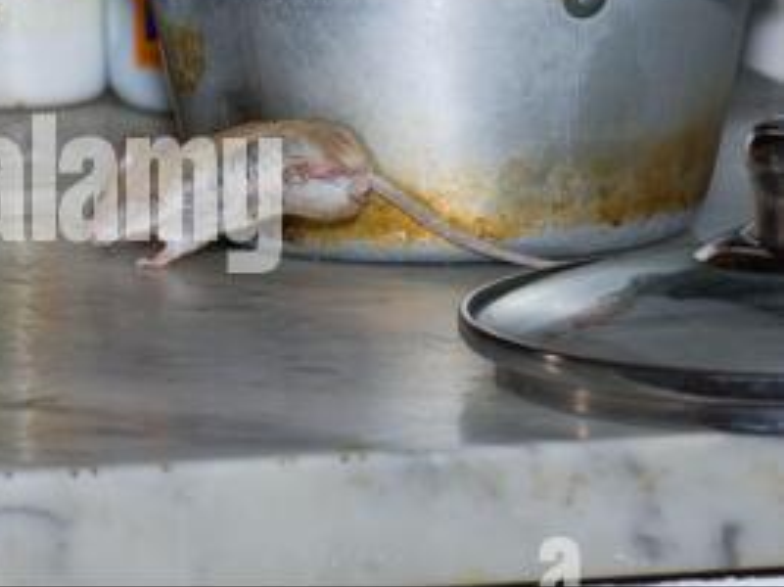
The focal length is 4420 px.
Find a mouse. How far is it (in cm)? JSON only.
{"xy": [303, 192], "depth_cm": 150.9}
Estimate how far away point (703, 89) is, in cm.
155.2
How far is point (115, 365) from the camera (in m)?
1.414
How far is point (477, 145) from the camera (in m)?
1.518
